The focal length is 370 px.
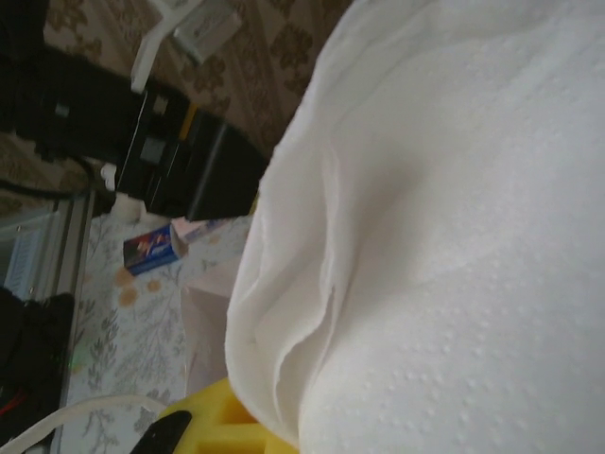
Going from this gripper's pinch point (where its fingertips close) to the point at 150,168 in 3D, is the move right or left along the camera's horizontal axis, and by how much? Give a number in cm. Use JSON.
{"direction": "left", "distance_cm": 9.1}

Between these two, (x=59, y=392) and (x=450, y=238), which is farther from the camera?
(x=59, y=392)

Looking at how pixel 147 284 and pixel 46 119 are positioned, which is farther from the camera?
pixel 147 284

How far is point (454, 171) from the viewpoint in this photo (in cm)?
6.7

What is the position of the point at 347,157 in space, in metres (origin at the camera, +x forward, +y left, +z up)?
(0.071, -0.008, 0.013)

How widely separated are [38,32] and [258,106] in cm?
46.9

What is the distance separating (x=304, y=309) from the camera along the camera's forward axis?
0.068m

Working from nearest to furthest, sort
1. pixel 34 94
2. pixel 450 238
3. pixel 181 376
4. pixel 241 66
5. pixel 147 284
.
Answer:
1. pixel 450 238
2. pixel 34 94
3. pixel 181 376
4. pixel 147 284
5. pixel 241 66

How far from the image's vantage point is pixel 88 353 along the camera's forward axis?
0.478 m

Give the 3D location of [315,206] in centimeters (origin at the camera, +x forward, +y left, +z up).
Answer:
(7.1, -0.2, 0.4)

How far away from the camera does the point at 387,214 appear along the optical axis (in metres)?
0.071

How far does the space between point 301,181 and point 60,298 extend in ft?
1.935

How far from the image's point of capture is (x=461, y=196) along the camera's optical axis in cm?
6.5

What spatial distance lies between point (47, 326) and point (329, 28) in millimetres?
587

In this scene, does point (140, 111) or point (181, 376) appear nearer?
point (140, 111)

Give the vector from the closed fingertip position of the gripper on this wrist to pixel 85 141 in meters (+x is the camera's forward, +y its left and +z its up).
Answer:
(0.119, 0.129, 0.085)

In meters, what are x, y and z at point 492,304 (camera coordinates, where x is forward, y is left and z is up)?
(0.055, -0.028, -0.012)

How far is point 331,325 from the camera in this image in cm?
6.5

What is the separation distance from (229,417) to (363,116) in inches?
2.41

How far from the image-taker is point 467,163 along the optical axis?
6.6 cm

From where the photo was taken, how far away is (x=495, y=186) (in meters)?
0.062

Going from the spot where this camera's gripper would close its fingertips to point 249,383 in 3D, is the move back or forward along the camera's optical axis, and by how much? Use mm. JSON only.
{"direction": "back", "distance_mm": 23}

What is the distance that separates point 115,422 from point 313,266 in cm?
46.5

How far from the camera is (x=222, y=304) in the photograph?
21.5 cm

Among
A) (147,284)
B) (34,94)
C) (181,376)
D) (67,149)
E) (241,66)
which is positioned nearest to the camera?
(34,94)

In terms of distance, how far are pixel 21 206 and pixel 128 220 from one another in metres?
0.236

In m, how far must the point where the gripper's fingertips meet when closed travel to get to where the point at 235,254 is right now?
0.457
